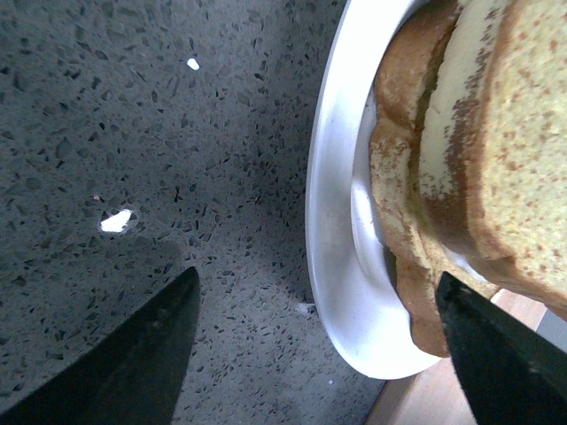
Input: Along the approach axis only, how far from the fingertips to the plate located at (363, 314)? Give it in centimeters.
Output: 1.5 cm.
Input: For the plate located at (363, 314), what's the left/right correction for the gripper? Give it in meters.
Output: Should be 0.020 m to the right.
